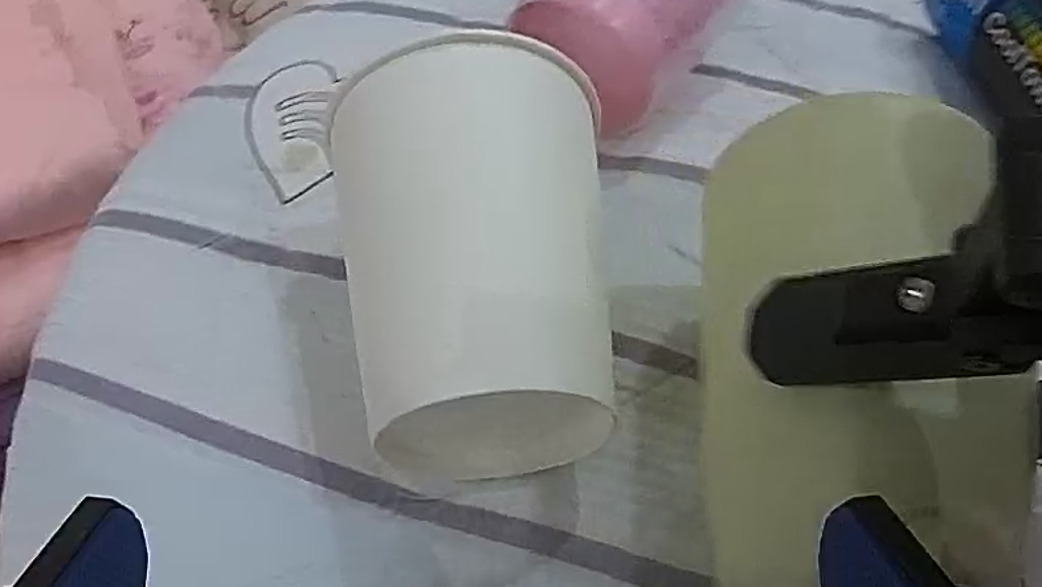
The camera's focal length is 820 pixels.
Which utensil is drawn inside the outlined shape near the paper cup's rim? A fork
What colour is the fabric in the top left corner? Pink
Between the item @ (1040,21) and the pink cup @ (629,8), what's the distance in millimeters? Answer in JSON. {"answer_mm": 149}
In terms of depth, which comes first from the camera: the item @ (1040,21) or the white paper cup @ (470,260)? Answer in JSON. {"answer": "white paper cup"}
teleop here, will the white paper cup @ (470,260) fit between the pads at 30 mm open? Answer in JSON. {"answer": false}
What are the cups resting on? A light-coloured, striped surface
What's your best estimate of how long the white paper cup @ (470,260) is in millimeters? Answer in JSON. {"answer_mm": 104}
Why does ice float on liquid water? Ice is less dense than liquid water because water expands when it freezes.
